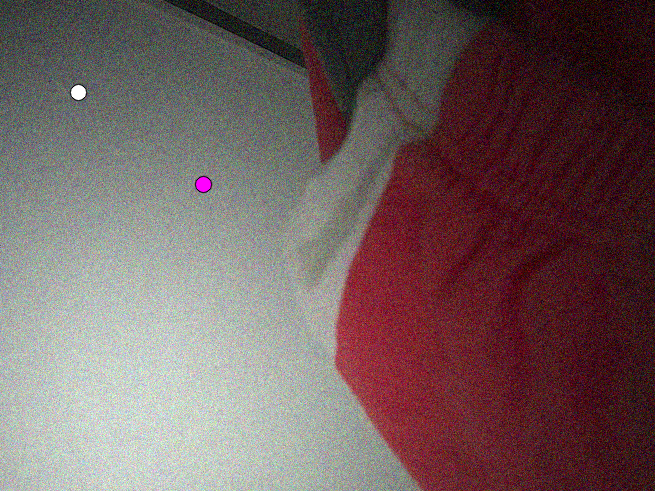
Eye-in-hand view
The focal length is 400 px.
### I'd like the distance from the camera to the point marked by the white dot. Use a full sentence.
The point marked by the white dot sits 59.1 centimetres from the camera.

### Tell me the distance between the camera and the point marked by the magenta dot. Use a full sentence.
The range from the camera to the point marked by the magenta dot is 64.9 centimetres.

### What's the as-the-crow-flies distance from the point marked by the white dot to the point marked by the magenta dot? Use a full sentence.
The actual distance between the point marked by the white dot and the point marked by the magenta dot is close to 20.8 centimetres.

